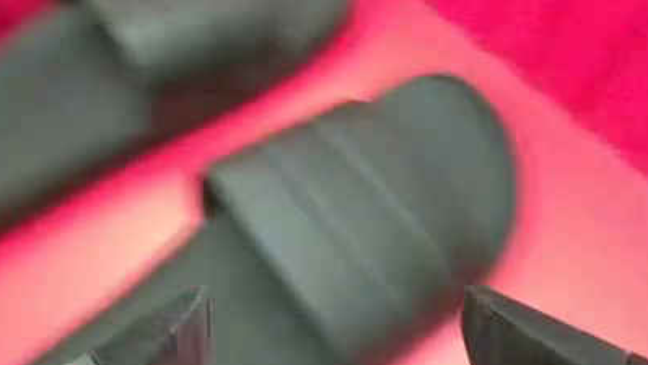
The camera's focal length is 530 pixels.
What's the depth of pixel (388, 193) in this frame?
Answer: Depth: 0.199 meters.
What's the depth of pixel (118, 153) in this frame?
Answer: Depth: 0.243 meters.
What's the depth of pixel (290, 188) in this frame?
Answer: Depth: 0.189 meters.
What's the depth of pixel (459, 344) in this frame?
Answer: Depth: 0.219 meters.
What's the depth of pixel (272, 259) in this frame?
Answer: Depth: 0.176 meters.
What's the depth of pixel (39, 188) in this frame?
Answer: Depth: 0.229 meters.
